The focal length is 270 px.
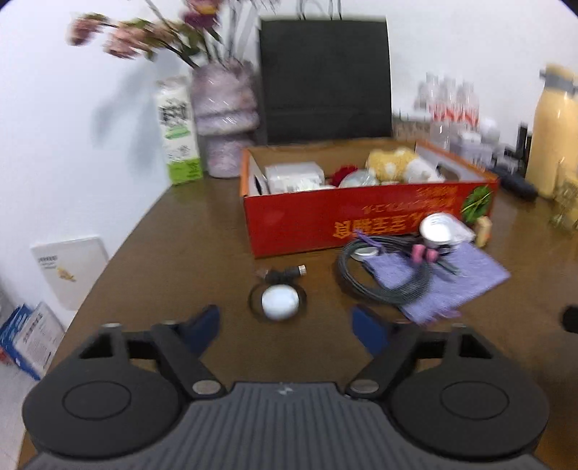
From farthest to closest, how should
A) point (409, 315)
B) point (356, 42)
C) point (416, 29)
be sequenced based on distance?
point (416, 29) → point (356, 42) → point (409, 315)

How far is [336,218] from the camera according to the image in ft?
0.88

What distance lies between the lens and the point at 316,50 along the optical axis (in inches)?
16.08

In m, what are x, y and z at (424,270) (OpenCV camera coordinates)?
(0.128, 0.026, 0.228)

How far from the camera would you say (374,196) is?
257mm

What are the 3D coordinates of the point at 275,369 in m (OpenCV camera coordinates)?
(-0.008, 0.088, 0.172)

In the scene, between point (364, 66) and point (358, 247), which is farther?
point (364, 66)

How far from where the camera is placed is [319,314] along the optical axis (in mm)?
213

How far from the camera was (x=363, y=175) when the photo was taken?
0.30 metres

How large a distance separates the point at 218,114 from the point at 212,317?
436 mm

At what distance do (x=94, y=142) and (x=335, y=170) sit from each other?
0.64 meters

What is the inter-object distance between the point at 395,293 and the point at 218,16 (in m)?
0.47

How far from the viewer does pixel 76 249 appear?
28.35 inches

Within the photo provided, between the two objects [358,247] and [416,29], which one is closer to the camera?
[358,247]

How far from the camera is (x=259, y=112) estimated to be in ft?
1.65

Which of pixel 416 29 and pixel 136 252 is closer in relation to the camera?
pixel 136 252

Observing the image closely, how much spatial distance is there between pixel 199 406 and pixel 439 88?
737 mm

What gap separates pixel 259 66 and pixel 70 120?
56.3 centimetres

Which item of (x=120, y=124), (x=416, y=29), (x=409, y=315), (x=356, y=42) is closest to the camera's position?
(x=409, y=315)

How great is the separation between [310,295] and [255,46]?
0.54 metres

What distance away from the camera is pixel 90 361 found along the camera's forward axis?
0.06 metres

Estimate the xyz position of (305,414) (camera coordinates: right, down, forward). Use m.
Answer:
(0.004, 0.037, 0.050)

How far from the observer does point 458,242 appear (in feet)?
0.88
